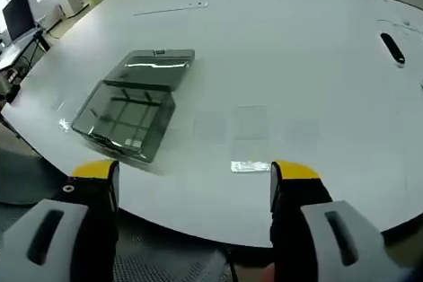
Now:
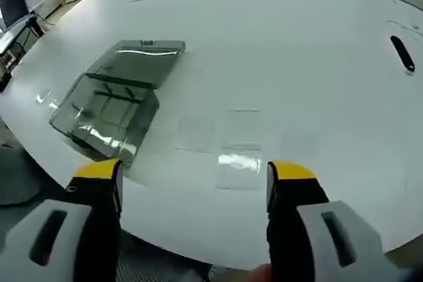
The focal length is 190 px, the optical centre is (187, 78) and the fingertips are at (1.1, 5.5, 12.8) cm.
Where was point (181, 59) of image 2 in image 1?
[193, 66]
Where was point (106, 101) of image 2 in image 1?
[123, 105]
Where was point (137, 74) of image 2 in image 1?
[154, 79]
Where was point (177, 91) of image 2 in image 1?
[191, 93]
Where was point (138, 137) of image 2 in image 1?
[158, 136]
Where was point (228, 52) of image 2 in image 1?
[233, 58]
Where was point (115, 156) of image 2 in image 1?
[137, 154]
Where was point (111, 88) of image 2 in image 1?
[129, 93]
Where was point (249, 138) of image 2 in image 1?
[257, 132]
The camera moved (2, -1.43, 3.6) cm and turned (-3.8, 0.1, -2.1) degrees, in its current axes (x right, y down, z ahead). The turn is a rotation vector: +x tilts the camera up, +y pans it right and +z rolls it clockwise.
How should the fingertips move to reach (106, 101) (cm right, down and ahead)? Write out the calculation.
Same point in image 1: (123, 105)
Lens distortion: too large to triangulate
Estimated depth ≈ 31.8 cm
Right of the camera ≈ -14.6 cm
Down from the camera ≈ 4.1 cm
Offset = (right, down, depth) - fingertips = (-14.6, 4.1, 31.8) - (1.1, 5.5, 12.8) = (-15.7, -1.4, 19.0) cm
Would the fingertips close on that exact spot? no
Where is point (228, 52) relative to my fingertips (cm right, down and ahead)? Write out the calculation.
Same point in image 1: (233, 58)
Lens distortion: small
With the camera's turn undone = (233, 58) rotated by (3.8, -0.1, 2.1) degrees = (234, 47)
Parallax in x = 234 - 228 = 6 px, too small to triangulate
Estimated depth ≈ 33.5 cm
Right of the camera ≈ 7.4 cm
Down from the camera ≈ -4.7 cm
Offset = (right, down, depth) - fingertips = (7.4, -4.7, 33.5) - (1.1, 5.5, 12.8) = (6.3, -10.2, 20.7) cm
Would the fingertips close on that exact spot? no
